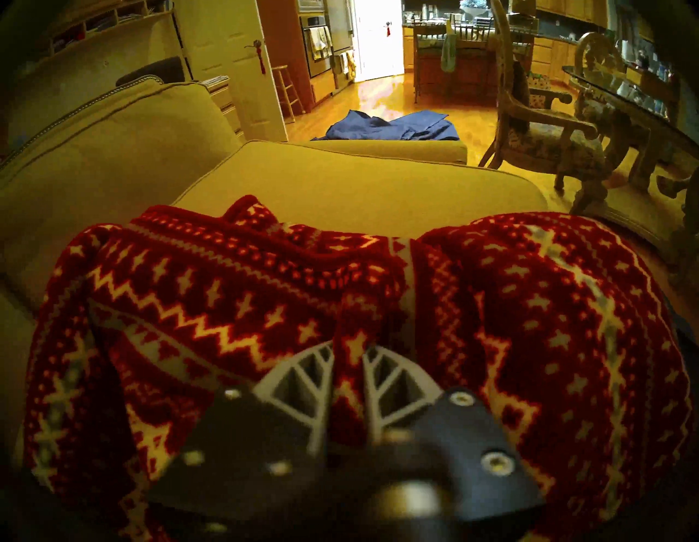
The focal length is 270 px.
How far away from the viewer does the blanket at (227, 303) sit?
[A] 12.7 centimetres
[B] 6.8 centimetres

A

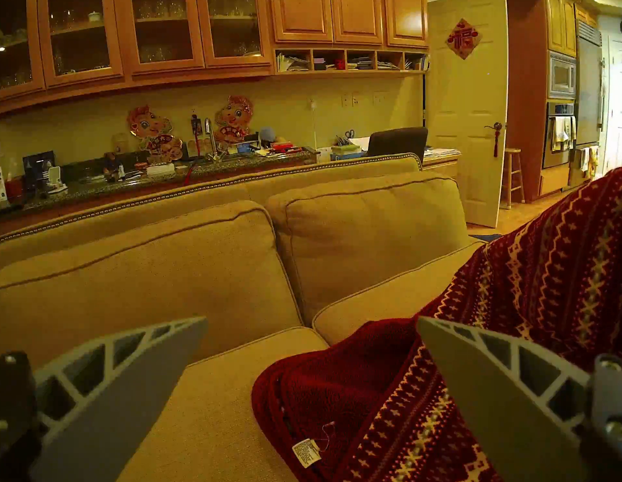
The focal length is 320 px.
How far away from the viewer does the spot at pixel (564, 19) sit?
[A] 264.8 centimetres
[B] 1165.6 centimetres
[C] 555.5 centimetres

A

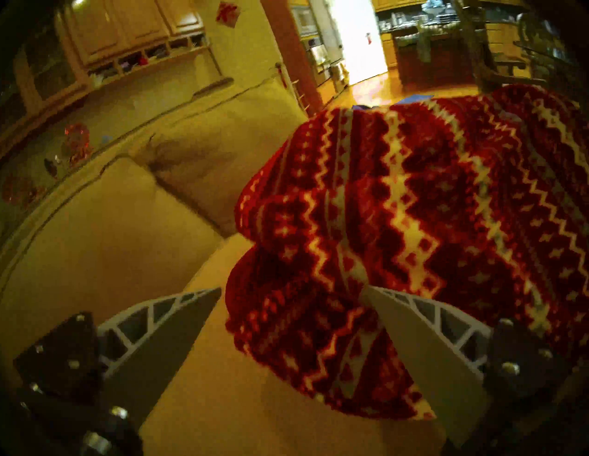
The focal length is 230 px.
How far away from the viewer does the blanket at (414, 207) sit?
[A] 16.0 centimetres
[B] 8.4 centimetres
[C] 30.6 centimetres

A

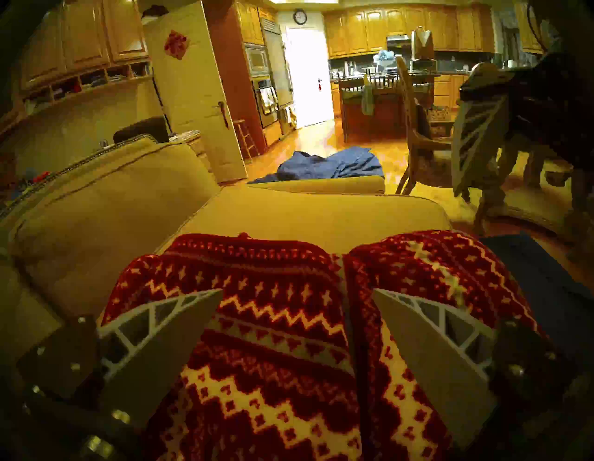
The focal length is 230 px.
How far away from the viewer does the wooden chair at (418, 139) sit?
[A] 37.9 centimetres
[B] 67.1 centimetres
[C] 118.8 centimetres

C

